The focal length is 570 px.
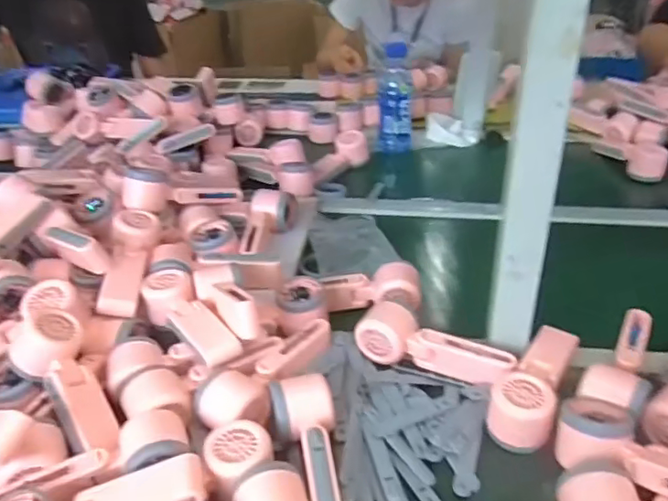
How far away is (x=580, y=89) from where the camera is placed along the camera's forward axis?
1.309 metres

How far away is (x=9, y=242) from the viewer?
0.671 meters

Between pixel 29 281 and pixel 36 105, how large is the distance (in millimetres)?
633

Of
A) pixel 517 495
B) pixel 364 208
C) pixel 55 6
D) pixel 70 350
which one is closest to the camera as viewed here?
pixel 517 495

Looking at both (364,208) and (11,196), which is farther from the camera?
(364,208)

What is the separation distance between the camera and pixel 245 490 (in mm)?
453

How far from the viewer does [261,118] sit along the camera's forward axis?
121.3 centimetres

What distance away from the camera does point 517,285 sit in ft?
1.879

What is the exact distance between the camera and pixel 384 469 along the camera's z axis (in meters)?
0.517

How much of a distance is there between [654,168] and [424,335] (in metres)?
0.641

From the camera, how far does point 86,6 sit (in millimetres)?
1609

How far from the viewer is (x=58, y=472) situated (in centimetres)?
48.8

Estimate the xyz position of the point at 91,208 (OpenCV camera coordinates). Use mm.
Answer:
(-318, -55, 752)

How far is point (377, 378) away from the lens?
1.959ft

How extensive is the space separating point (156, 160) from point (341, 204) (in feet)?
1.018

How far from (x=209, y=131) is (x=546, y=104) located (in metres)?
0.698

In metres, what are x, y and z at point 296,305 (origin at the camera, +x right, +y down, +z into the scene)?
(-0.042, 0.063, 0.649)

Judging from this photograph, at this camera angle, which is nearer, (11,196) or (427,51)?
(11,196)

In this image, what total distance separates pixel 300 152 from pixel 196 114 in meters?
0.215

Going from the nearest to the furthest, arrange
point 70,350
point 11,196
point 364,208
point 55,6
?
point 70,350
point 11,196
point 364,208
point 55,6

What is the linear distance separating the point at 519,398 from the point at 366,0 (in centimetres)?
136.8

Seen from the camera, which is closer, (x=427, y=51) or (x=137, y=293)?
(x=137, y=293)

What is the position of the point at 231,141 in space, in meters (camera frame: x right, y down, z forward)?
(-0.203, -0.215, 1.131)
